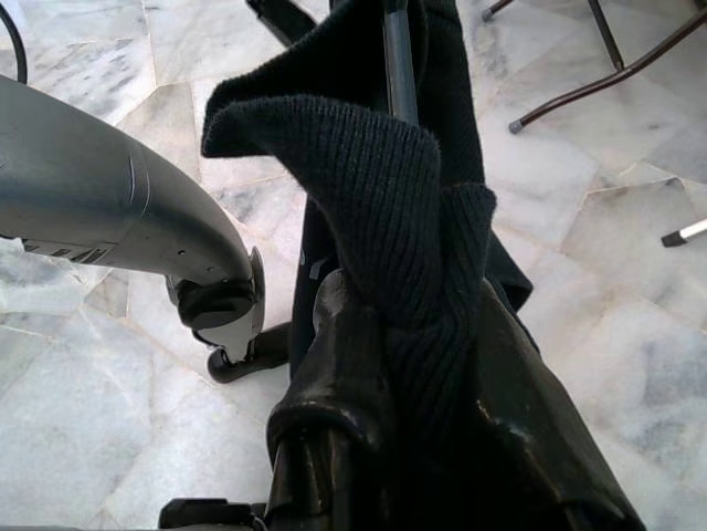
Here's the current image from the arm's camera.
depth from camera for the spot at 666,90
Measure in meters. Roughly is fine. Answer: 1.05m.
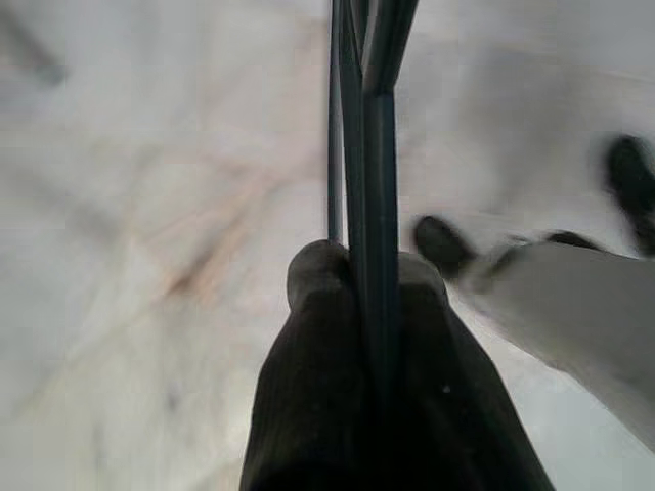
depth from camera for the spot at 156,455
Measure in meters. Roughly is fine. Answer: 0.72m.
